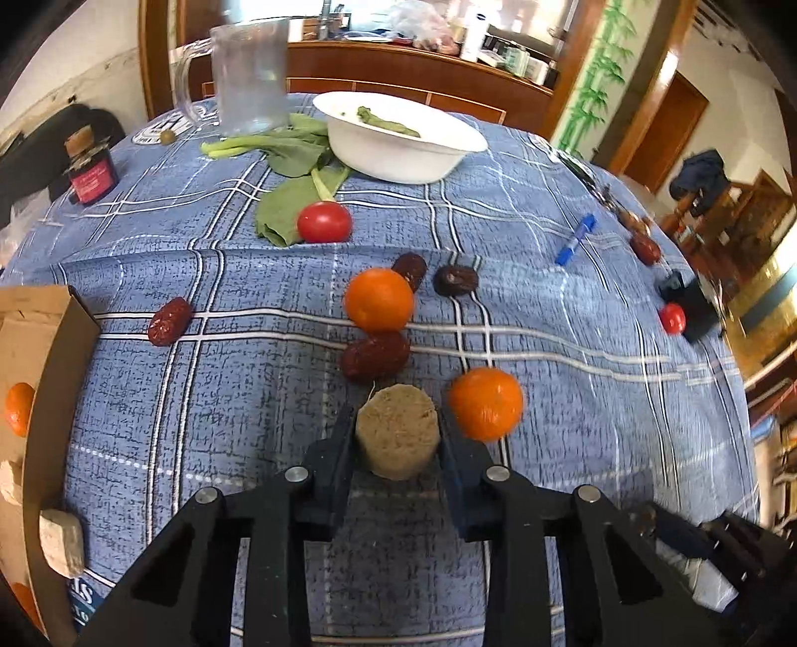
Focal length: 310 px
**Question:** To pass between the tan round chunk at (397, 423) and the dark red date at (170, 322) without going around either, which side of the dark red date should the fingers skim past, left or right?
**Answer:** right

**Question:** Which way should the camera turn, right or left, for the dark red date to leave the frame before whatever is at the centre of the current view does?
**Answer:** right

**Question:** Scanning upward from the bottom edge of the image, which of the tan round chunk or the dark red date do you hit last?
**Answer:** the dark red date

